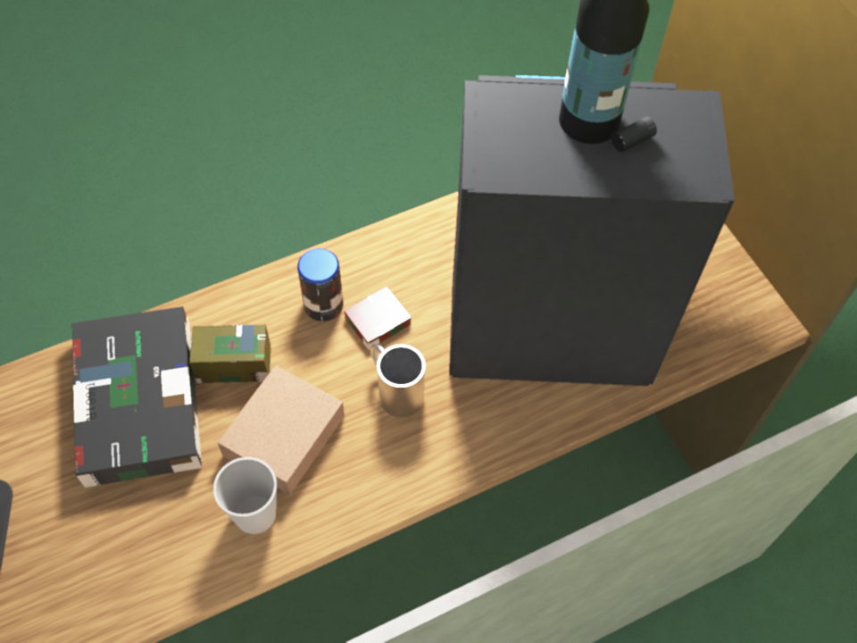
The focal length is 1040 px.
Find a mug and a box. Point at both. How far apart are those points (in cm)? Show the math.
Mug: pixel (400, 371), depth ≈ 162.4 cm
Box: pixel (283, 427), depth ≈ 154.4 cm
Difference across the image ≈ 18.9 cm
Depth difference = 162.4 − 154.4 = 8.0 cm
Distance = √(difference across the image² + depth difference²) = √(18.9² + 8.0²) = 20.5 cm
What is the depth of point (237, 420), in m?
1.548
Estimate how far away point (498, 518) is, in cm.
225.7
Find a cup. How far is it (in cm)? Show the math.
Location: (247, 494)
Edges: (245, 457), (245, 531)
Apparent size = 531 − 457 = 74 px
Real size ≈ 10.7 cm
Distance = focal length × real size / apparent size = 1040 × 10.7 / 74 = 150.4 cm
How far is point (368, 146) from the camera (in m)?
2.779
